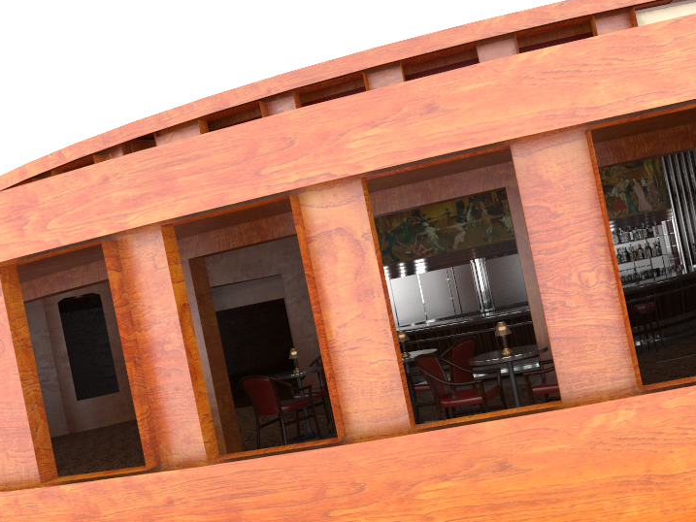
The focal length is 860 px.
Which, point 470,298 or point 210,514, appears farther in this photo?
point 470,298

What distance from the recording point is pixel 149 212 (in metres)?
5.12

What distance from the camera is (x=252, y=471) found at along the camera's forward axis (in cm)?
496

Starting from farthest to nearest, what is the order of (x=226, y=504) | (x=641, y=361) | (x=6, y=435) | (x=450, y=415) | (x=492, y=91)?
1. (x=641, y=361)
2. (x=450, y=415)
3. (x=6, y=435)
4. (x=226, y=504)
5. (x=492, y=91)

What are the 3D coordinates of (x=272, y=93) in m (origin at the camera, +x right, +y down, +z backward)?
(-0.68, -1.51, -7.85)

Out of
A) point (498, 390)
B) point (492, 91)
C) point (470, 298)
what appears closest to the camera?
point (492, 91)

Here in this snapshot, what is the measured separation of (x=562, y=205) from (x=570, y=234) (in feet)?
0.55

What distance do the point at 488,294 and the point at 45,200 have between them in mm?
12225

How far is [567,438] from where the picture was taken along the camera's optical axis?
454cm

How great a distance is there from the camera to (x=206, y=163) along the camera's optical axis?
5.00 meters

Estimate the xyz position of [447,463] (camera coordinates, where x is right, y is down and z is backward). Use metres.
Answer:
(0.55, 1.11, -4.67)

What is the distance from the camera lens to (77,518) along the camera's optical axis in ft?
17.7

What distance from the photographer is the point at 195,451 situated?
5.32 meters

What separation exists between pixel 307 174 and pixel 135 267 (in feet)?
4.45

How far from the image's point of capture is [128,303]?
543 cm

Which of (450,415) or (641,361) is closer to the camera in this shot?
(450,415)

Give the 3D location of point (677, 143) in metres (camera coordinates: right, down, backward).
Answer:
(2.72, -0.97, -7.10)

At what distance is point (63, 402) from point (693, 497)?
1257 cm

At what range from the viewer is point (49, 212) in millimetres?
5372

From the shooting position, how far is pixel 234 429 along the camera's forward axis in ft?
27.2

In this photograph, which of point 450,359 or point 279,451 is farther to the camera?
point 450,359

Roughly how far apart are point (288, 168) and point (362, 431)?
1578 millimetres

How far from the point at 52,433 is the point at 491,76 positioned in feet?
41.0
